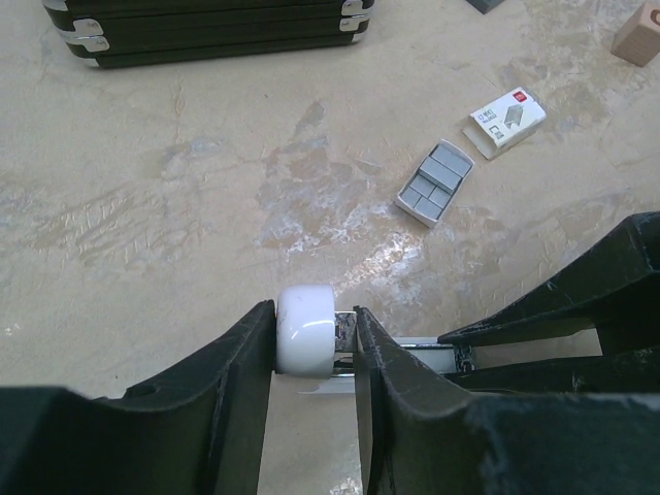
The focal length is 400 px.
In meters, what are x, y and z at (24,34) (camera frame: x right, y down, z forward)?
(-0.216, -0.149, 0.276)

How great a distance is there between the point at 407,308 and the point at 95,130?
0.752ft

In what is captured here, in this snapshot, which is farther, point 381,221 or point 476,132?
point 476,132

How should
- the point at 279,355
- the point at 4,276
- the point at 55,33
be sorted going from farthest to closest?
1. the point at 55,33
2. the point at 4,276
3. the point at 279,355

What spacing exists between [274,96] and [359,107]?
0.061m

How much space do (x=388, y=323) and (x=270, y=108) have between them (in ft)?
0.547

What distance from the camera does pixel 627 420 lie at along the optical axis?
0.033m

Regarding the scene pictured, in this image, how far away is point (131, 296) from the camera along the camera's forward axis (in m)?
0.224

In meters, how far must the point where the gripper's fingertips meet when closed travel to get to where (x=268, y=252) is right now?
0.104

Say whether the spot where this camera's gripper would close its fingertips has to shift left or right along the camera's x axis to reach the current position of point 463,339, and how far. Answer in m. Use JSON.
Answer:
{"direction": "right", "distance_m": 0.073}

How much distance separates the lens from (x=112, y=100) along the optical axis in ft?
0.874

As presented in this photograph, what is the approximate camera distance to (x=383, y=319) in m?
0.238

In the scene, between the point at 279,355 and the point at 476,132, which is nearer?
the point at 279,355

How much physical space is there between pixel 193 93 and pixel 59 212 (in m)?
0.116

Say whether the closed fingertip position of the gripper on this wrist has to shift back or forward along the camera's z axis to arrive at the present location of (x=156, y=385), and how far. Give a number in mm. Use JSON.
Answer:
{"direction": "back", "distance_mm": 70}

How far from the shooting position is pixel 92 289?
22.3 cm

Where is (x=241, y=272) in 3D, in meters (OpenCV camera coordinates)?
(-0.056, 0.013, 0.237)

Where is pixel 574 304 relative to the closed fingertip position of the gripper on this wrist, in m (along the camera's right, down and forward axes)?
(0.101, -0.003, 0.007)

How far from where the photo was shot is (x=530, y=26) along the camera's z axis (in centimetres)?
34.4

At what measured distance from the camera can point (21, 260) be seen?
22.3 cm

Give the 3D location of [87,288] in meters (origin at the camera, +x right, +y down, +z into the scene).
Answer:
(-0.139, 0.021, 0.222)

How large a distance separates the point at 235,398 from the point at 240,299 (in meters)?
0.145

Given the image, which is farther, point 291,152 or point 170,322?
point 291,152

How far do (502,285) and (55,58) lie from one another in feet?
1.104

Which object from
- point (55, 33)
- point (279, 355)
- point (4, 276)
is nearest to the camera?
point (279, 355)

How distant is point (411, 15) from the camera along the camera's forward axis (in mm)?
330

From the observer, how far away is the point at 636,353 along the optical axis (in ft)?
0.419
